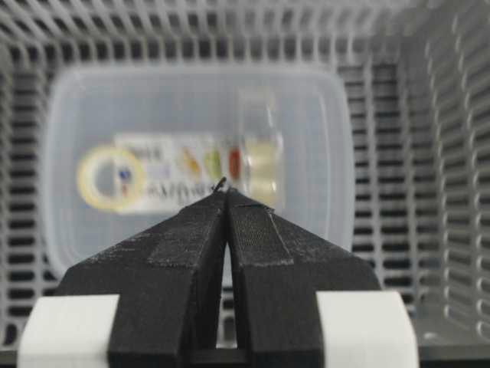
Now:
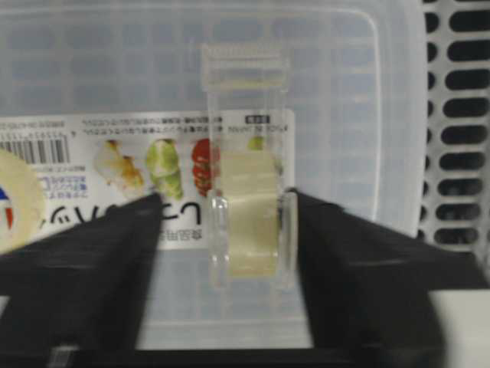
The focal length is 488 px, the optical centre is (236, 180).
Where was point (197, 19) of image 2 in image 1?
[235, 91]
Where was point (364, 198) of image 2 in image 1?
[323, 190]
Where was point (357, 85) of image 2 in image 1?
[316, 127]
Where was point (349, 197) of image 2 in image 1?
[314, 189]
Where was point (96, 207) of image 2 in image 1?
[173, 184]
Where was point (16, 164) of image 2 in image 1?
[134, 157]
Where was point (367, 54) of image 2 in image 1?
[320, 111]
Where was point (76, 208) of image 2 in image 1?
[161, 185]
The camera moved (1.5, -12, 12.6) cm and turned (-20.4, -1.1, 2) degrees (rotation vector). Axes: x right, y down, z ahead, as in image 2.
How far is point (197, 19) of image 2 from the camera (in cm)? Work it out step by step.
Same point in image 1: (235, 91)
Lens distortion: small
Corrected for the turn = (235, 91) rotated by (20.4, 1.1, -2) degrees = (238, -110)
Parallax in y = -110 − 19 = -129 px
Pixels from centre = -110 − 180 = -290 px
Depth = (focal length × move down − pixels from centre × move ahead) ÷ parallax = (488 × (-12) − (-290) × 12.6) ÷ (-129) = (-5856 − (-3654)) ÷ (-129) = -2202 ÷ (-129) = 17.1 cm
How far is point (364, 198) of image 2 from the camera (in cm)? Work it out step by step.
Same point in image 1: (323, 190)
Lens distortion: small
Corrected for the turn = (323, 190) rotated by (20.4, 1.1, -2) degrees = (335, 6)
Parallax in y = 6 − 198 = -192 px
Pixels from centre = 6 − 180 = -174 px
Depth = (focal length × move down − pixels from centre × move ahead) ÷ parallax = (488 × (-12) − (-174) × 12.6) ÷ (-192) = (-5856 − (-2192.4)) ÷ (-192) = -3663.6 ÷ (-192) = 19.1 cm
